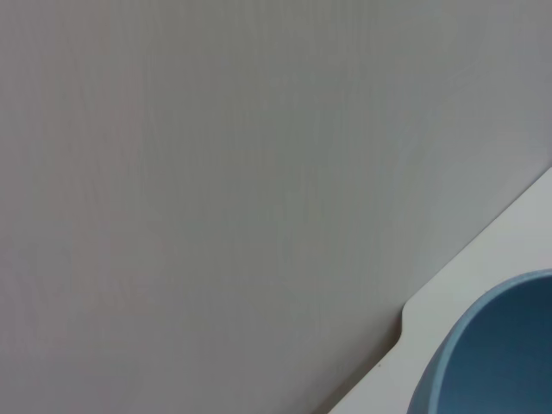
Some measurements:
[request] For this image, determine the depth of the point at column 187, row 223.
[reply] 292 millimetres
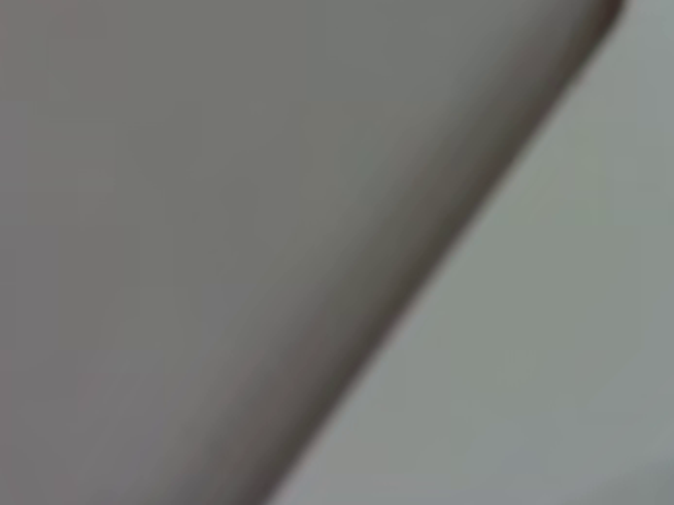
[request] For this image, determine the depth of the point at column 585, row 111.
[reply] 428 millimetres
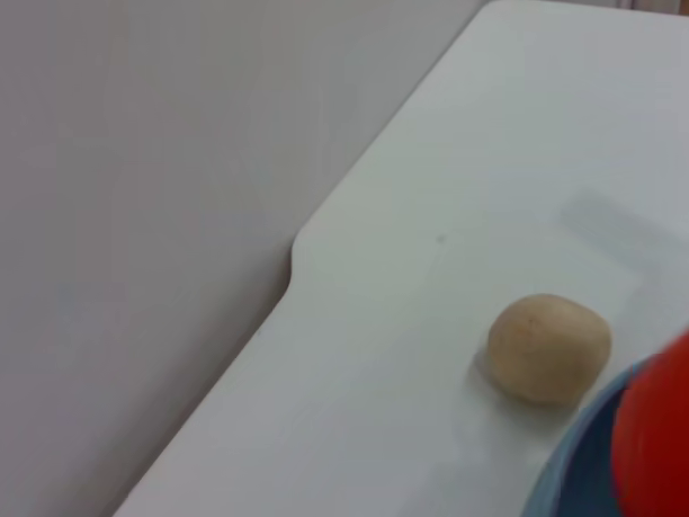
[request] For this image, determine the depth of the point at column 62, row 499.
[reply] 359 millimetres
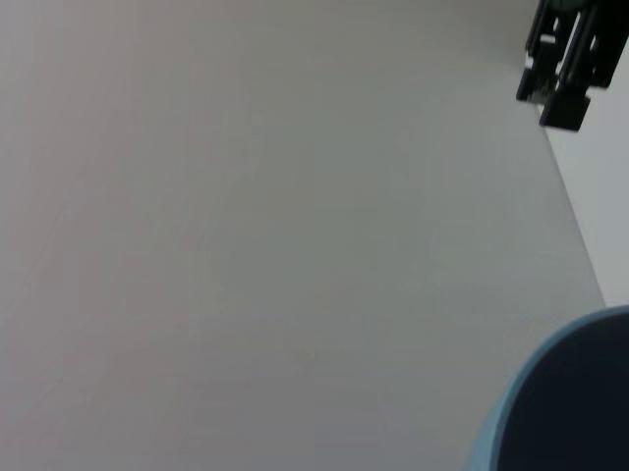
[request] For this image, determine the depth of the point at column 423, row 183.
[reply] 573 millimetres
